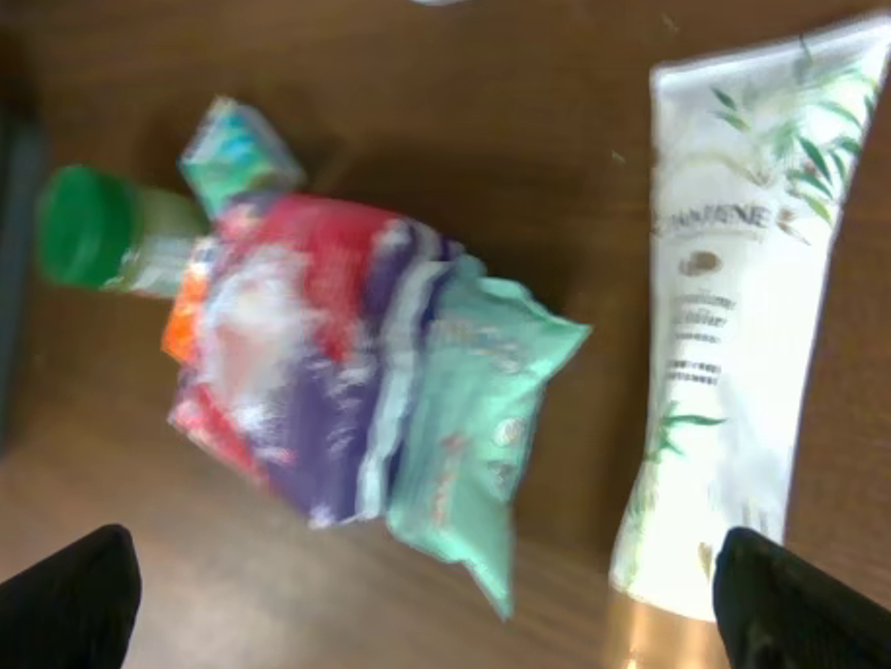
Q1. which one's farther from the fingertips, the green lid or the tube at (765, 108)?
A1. the green lid

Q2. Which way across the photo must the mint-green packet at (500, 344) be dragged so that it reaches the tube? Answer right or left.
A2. right

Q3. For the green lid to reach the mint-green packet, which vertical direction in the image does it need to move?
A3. down

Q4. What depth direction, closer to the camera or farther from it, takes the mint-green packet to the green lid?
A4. farther

